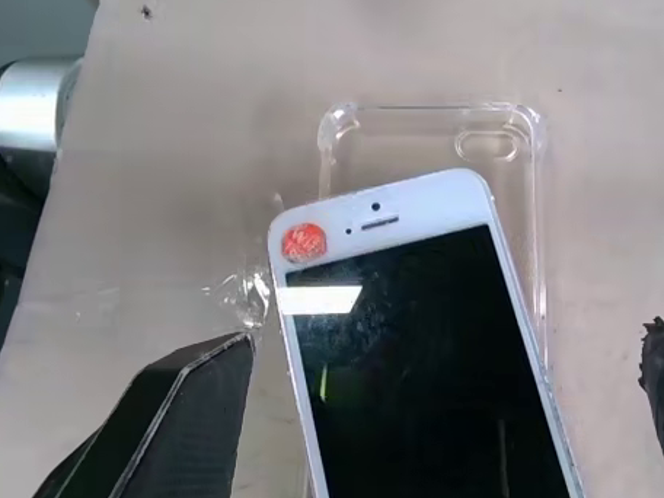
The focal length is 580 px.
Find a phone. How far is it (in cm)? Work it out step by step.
Position in the image: (443, 420)
Edge pixels: (310, 466), (549, 407)
Span in pixels = √((549 - 310)² + (466 - 407)²) = 246 px
Real span ≈ 5.5 cm
Distance from the camera = focal length · real span / span in pixels = 580 · 5.5 / 246 = 13.0 cm
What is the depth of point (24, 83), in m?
0.284
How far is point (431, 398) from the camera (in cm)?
13.0
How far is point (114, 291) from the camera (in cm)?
15.5
